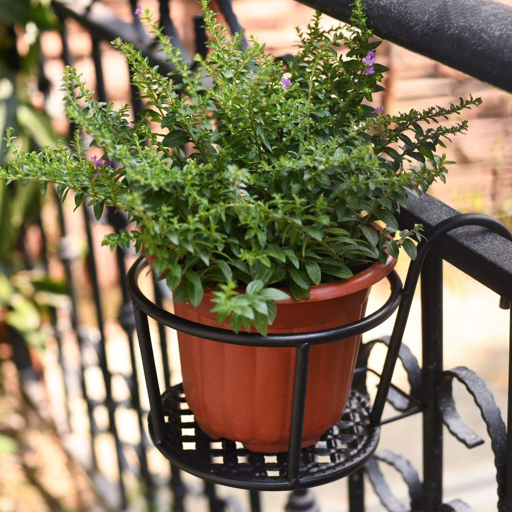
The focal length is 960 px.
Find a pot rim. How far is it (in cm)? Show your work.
Position in the image: (339, 285)
Edge pixels: (205, 297), (394, 267)
Span in the image = sqrt((394 - 205)^2 + (297 - 267)^2) = 191 px
Physical span ≈ 12.9 cm
Distance = focal length * physical span / span in the image = 960 * 12.9 / 191 = 64.8 cm
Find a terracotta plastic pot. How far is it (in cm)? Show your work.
Position in the image: (269, 371)
Edge pixels: (195, 419), (395, 262)
Span in the image = sqrt((395 - 195)^2 + (419 - 262)^2) = 254 px
Physical span ≈ 18.3 cm
Distance = focal length * physical span / span in the image = 960 * 18.3 / 254 = 69.2 cm
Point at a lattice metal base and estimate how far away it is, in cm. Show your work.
Position in the image: (265, 466)
Edge pixels: (157, 447), (372, 451)
Span in the image = sqrt((372 - 157)^2 + (451 - 447)^2) = 215 px
Physical span ≈ 16.1 cm
Distance = focal length * physical span / span in the image = 960 * 16.1 / 215 = 71.9 cm
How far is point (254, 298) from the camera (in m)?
0.59
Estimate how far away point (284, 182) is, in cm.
62.9
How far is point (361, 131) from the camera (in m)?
0.66
